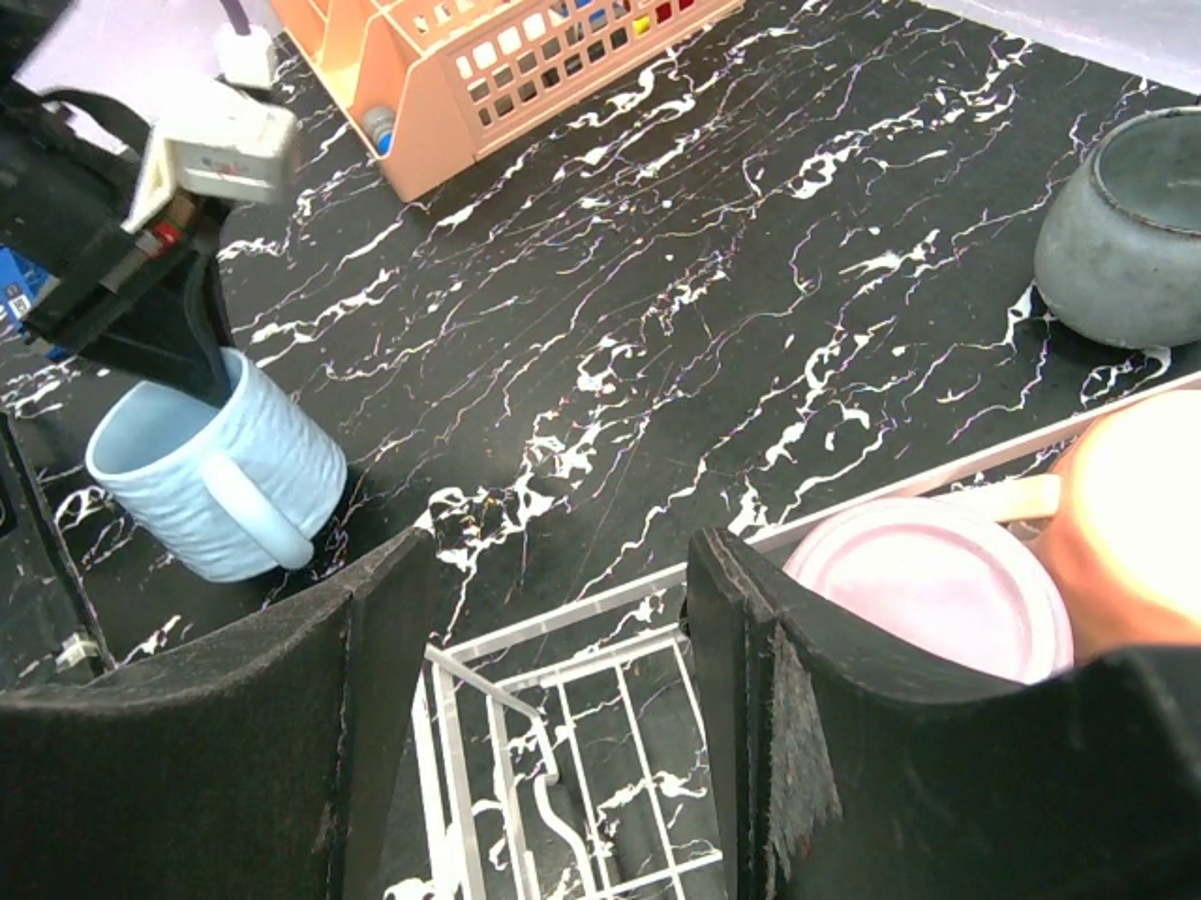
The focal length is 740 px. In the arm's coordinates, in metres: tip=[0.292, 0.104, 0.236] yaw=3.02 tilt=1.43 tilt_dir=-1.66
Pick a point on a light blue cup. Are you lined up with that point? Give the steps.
Light blue cup: pixel (235, 482)
Going straight down, the gripper lands at: (687, 740)
Gap right in the picture ~ -0.188 m
Gap up in the picture ~ 0.104 m
Picture right, in the arm's axes = (cos(yaw), sin(yaw)) = (cos(3.02), sin(3.02)) = (-0.993, 0.121)
Picture up, in the arm's axes = (-sin(yaw), cos(yaw)) = (-0.121, -0.993)
Move = gap right * picture right + gap up * picture up = -0.188 * (-0.993, 0.121) + 0.104 * (-0.121, -0.993) = (0.174, -0.126) m
Goal = tip + move = (0.292, 0.104) + (0.174, -0.126) = (0.466, -0.022) m
Distance to move = sqrt(0.174**2 + (-0.126)**2) = 0.215 m
Lined up (within 0.02 m)? 0.215 >= 0.02, so no
